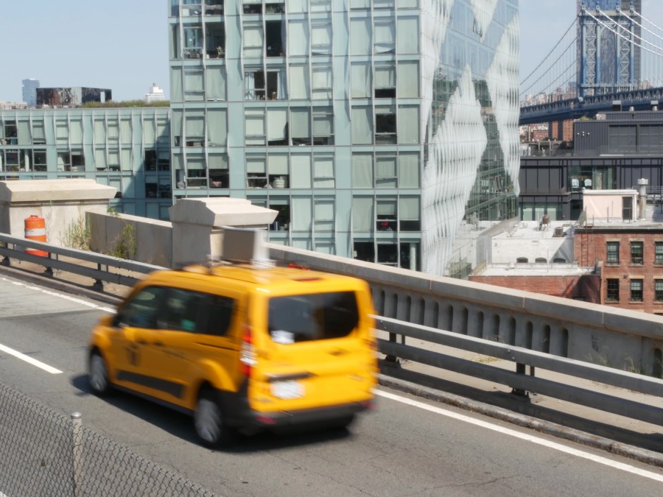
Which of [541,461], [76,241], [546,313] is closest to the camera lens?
[541,461]

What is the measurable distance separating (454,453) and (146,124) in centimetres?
6715

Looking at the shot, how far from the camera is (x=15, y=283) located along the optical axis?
1998 centimetres

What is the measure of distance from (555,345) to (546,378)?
1.42 feet

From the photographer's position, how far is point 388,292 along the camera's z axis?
45.4 feet

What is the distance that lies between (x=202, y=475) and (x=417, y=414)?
2668 millimetres

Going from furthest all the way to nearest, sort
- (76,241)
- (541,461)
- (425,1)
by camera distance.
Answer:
(425,1) → (76,241) → (541,461)

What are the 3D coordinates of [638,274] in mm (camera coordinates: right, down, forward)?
(21350, 1795, 73569)

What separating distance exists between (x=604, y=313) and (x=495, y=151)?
6204 centimetres

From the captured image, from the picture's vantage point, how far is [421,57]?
49.3m

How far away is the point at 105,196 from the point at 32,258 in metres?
3.85

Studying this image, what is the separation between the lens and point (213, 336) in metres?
9.61

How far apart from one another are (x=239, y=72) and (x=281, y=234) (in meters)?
8.12

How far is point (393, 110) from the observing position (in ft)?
164

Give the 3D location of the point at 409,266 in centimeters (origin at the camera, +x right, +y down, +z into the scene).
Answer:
(376, 89, 5150)

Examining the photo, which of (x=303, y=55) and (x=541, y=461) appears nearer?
(x=541, y=461)

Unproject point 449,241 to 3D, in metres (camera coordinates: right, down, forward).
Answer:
(6.31, -0.35, 56.76)

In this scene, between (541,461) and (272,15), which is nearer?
(541,461)

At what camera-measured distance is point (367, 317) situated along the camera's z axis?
9.90m

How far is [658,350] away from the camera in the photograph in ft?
33.8

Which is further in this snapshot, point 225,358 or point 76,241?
point 76,241

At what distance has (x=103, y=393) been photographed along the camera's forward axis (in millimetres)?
11401

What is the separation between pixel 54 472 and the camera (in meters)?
7.42
